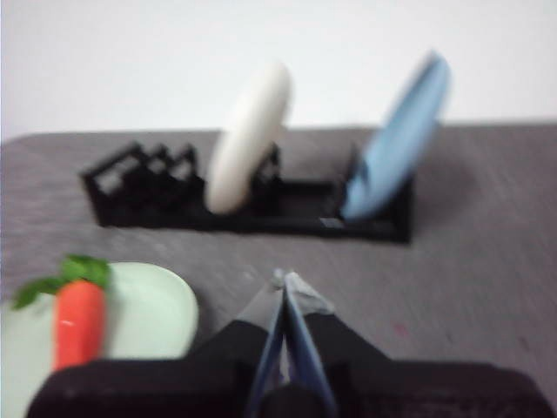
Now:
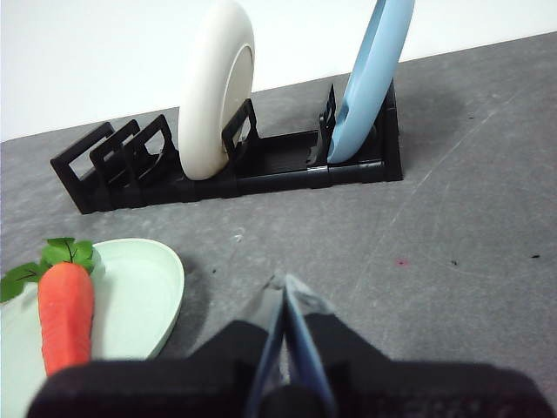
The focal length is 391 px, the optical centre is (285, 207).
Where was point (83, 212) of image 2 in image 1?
[99, 225]
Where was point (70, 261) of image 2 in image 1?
[86, 278]
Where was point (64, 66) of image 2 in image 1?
[101, 77]
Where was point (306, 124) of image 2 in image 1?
[324, 171]
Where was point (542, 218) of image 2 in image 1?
[536, 308]
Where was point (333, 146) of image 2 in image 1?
[349, 201]
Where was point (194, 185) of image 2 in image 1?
[212, 217]
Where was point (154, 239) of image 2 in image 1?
[167, 266]
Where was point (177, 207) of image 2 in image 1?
[191, 235]
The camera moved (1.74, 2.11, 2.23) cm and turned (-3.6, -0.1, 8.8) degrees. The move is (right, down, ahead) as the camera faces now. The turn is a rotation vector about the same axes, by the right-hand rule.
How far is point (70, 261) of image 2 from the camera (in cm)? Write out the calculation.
Match in image 1: (86, 278)
Lens distortion: small
Without the rotation = (86, 278) rotated by (3.6, 0.1, -8.8) degrees = (100, 282)
Parallax in x = 100 - 70 = 30 px
Pixels from centre = 100 - 285 = -185 px
Depth = (focal length * move right - pixels from centre * move ahead) / parallax = (391 * 1.74 - (-185) * 2.23) / 30 = (680.34 - (-412.55)) / 30 = 1092.89 / 30 = 36.4 cm
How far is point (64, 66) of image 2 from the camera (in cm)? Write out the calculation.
Match in image 1: (101, 77)
Lens distortion: small
Without the rotation = (101, 77) rotated by (3.6, 0.1, -8.8) degrees = (78, 80)
Parallax in x = 78 - 64 = 14 px
Pixels from centre = 78 - 285 = -207 px
Depth = (focal length * move right - pixels from centre * move ahead) / parallax = (391 * 1.74 - (-207) * 2.23) / 14 = (680.34 - (-461.61)) / 14 = 1141.95 / 14 = 81.6 cm
